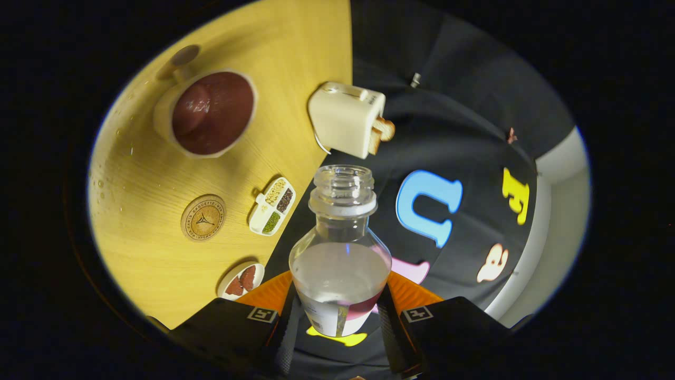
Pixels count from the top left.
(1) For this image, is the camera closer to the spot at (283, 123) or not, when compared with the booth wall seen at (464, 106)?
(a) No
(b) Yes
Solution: (b)
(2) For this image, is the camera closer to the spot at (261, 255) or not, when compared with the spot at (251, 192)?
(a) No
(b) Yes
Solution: (a)
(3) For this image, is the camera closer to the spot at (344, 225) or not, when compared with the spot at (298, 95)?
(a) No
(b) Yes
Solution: (b)
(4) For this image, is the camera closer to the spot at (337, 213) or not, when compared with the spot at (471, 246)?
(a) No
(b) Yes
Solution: (b)
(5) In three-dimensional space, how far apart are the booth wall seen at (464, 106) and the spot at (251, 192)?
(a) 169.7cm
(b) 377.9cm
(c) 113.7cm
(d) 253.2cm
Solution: (c)
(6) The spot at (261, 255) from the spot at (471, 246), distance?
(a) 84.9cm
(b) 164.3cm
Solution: (a)
